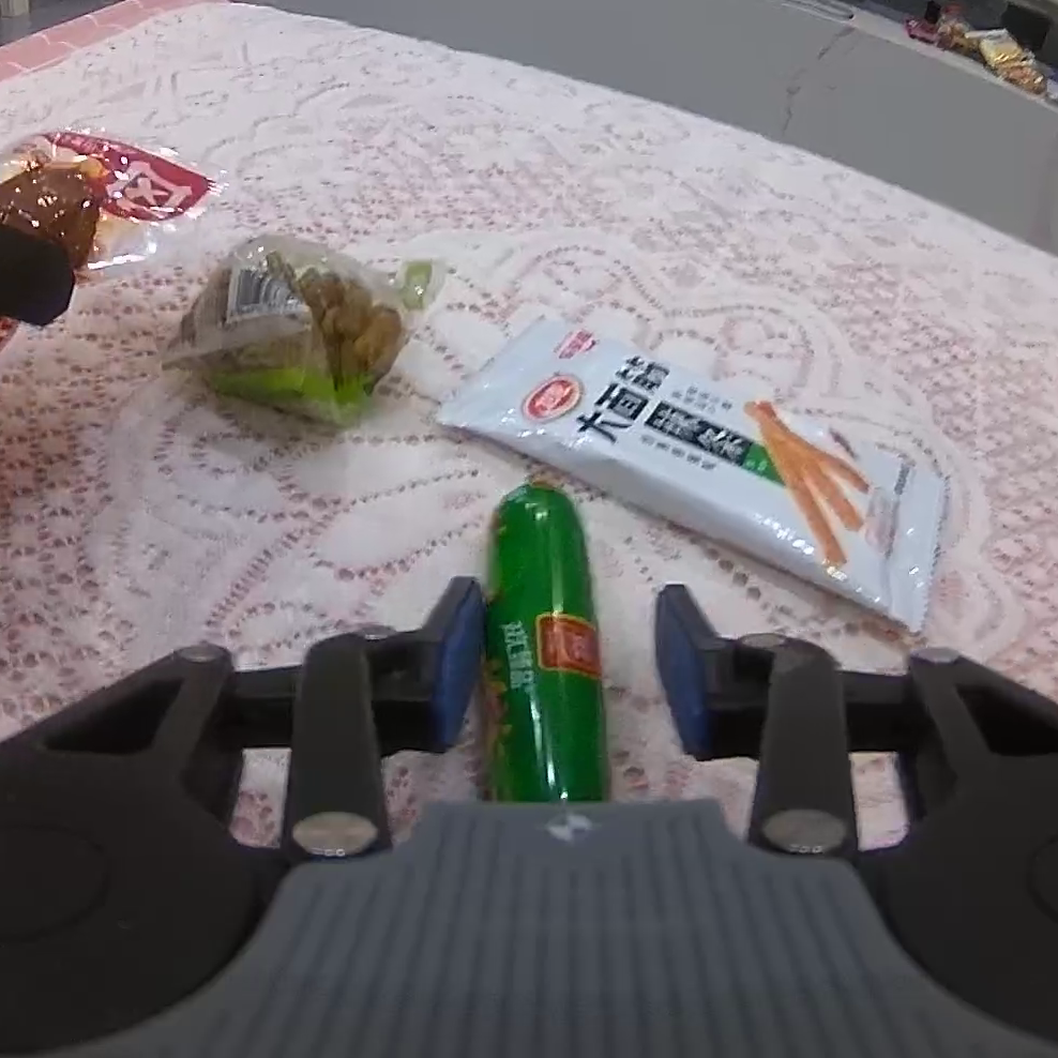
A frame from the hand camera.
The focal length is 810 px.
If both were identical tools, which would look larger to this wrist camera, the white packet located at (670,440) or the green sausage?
The green sausage.
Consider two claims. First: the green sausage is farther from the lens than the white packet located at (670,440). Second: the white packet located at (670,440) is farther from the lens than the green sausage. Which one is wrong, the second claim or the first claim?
The first claim.
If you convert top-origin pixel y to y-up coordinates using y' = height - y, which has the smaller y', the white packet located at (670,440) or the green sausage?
The green sausage.
